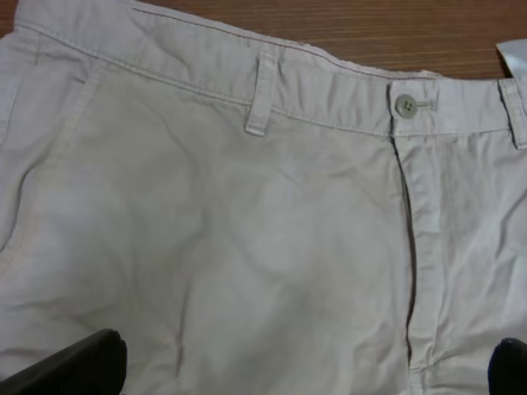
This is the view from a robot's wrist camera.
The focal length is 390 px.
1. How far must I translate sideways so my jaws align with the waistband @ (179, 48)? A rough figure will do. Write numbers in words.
Left: nine centimetres.
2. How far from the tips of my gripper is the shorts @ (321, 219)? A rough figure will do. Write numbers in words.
Sixteen centimetres.
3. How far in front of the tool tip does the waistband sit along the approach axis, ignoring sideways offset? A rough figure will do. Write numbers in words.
Twenty-one centimetres.
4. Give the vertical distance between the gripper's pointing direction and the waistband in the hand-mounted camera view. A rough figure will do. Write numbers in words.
Up: six centimetres.
